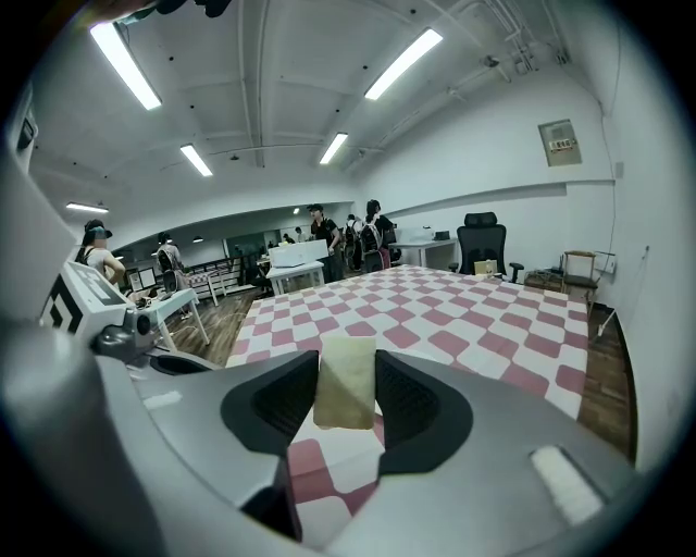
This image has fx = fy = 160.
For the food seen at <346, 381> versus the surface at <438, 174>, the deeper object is the surface at <438, 174>.
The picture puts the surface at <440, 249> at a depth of 2.86 m.
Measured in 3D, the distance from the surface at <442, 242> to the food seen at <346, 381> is 2.77 m.
